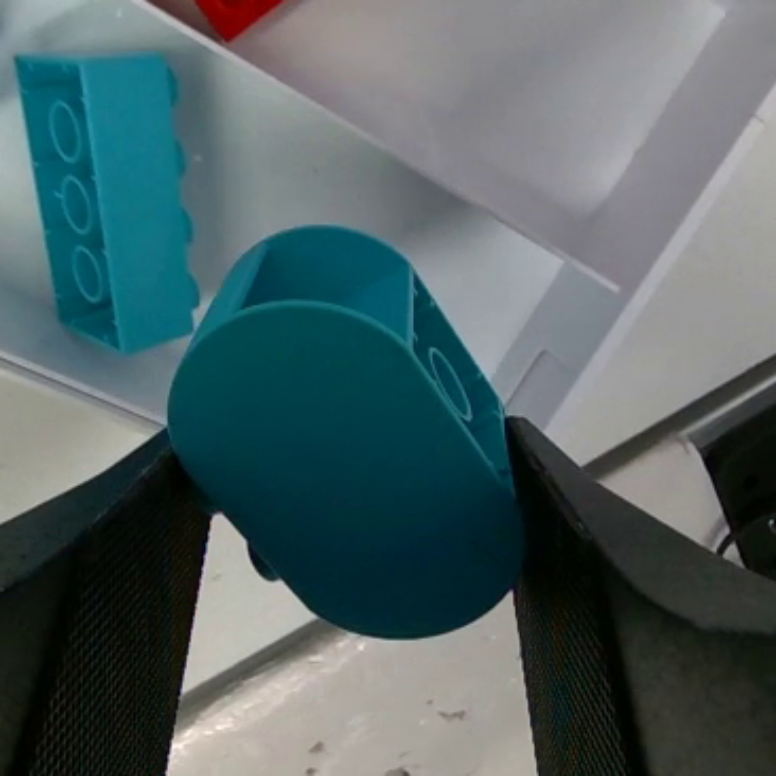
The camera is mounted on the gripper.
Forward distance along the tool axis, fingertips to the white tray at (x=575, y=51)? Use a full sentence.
The forward offset of the white tray at (x=575, y=51) from the gripper's fingertips along the approach axis is 11.1 centimeters.
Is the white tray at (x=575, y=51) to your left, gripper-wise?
no
